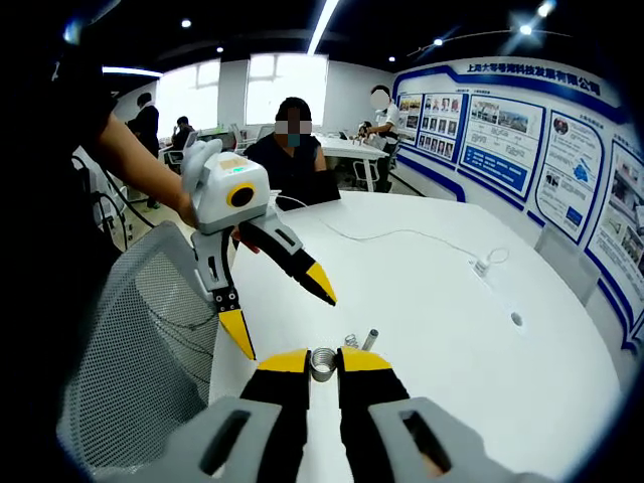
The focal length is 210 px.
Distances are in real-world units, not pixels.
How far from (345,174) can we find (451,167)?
155.8 centimetres

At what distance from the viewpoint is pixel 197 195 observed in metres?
0.162

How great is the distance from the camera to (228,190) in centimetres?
15.7

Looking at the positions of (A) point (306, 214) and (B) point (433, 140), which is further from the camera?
(B) point (433, 140)

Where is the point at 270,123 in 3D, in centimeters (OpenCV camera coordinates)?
(-114.2, -259.6, 370.8)

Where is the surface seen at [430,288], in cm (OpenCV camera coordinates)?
(21.6, 8.1, 39.7)

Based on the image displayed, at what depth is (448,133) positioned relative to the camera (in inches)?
92.63

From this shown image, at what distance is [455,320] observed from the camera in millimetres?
326

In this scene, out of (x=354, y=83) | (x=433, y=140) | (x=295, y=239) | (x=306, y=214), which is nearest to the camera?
(x=295, y=239)

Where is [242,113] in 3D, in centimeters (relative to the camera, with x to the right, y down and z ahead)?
(-172.4, -280.8, 346.9)

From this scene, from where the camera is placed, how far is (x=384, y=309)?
1.137 ft

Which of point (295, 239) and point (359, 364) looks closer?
point (359, 364)

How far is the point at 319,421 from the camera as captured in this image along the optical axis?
18.9 centimetres

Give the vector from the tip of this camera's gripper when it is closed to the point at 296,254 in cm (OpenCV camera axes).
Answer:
(-3.5, -5.7, 9.6)

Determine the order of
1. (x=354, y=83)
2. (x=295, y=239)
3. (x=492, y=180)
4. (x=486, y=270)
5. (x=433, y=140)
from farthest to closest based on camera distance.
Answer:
(x=354, y=83)
(x=433, y=140)
(x=492, y=180)
(x=486, y=270)
(x=295, y=239)

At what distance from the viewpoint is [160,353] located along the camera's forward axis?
0.195 metres

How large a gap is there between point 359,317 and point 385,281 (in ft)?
0.365

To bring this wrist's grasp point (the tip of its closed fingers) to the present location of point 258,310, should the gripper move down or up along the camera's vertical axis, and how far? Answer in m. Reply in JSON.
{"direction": "down", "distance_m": 0.037}

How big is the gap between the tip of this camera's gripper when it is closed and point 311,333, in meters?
0.185

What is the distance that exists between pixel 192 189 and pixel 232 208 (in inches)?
1.72

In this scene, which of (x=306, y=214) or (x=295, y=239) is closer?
(x=295, y=239)

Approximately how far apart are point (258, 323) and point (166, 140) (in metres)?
4.975

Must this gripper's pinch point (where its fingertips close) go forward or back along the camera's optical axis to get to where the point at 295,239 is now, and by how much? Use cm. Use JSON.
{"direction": "forward", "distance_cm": 10.5}

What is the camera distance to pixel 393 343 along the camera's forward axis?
0.290m

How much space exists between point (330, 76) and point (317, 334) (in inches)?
186.59

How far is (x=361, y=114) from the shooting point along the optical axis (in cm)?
381.9

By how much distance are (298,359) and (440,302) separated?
0.367 meters
